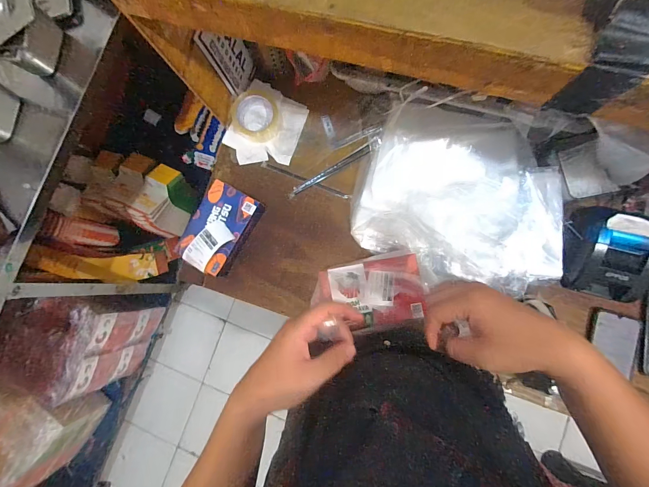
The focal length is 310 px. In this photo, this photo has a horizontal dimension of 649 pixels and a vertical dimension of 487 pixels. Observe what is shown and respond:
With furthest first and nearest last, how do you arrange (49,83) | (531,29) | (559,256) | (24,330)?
(24,330), (49,83), (559,256), (531,29)

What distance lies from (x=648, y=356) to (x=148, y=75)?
1.781m

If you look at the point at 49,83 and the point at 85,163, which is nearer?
the point at 49,83

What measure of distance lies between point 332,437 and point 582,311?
531mm

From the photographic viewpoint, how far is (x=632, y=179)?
1.723ft

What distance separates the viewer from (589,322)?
23.54 inches

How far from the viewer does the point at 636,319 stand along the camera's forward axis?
57.4 centimetres

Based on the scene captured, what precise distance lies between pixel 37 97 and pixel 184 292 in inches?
36.56

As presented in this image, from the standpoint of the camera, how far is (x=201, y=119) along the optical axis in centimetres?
135.4

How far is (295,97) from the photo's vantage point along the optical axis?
27.88 inches

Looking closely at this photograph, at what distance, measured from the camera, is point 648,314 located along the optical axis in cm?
57.6

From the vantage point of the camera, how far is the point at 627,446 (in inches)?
10.83

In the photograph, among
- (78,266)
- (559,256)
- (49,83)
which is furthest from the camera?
(78,266)

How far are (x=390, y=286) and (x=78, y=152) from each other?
49.41 inches

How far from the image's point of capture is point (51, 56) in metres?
0.759

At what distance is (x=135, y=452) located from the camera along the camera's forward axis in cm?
146.4

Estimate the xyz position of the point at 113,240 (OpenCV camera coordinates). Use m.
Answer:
(-0.974, -0.017, 1.445)

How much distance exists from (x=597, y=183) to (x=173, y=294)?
4.953 ft

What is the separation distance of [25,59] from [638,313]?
4.509ft

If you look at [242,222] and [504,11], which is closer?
[504,11]

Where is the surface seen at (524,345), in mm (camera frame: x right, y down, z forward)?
(190, 97, 299)

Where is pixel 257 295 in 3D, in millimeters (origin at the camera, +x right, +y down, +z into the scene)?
(-142, 111, 672)

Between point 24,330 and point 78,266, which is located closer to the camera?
point 24,330
